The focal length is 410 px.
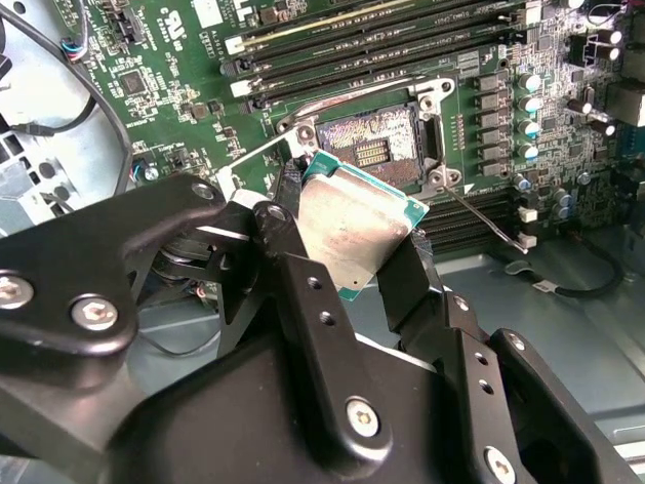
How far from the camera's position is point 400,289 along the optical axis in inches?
5.40

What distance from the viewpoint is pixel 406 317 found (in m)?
0.129

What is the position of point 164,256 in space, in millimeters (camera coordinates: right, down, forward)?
(-40, 4, 103)

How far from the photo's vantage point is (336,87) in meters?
0.224

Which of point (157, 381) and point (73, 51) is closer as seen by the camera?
point (73, 51)

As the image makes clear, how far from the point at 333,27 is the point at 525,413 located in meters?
0.192

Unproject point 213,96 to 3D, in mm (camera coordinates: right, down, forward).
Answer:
(-61, -82, 227)

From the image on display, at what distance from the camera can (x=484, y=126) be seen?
0.770 feet

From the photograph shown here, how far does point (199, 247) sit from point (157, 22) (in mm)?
161

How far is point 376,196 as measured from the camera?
13.9 cm

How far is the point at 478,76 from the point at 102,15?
0.202 m

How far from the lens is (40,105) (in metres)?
0.235

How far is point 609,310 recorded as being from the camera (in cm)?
22.3

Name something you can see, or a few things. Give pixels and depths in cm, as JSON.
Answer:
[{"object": "silver-topped cpu", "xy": [351, 230], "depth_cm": 14.4}]

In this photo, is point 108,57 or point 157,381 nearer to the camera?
point 108,57

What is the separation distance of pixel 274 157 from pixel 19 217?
13.2cm

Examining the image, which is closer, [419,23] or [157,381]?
[419,23]

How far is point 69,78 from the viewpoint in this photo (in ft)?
0.751
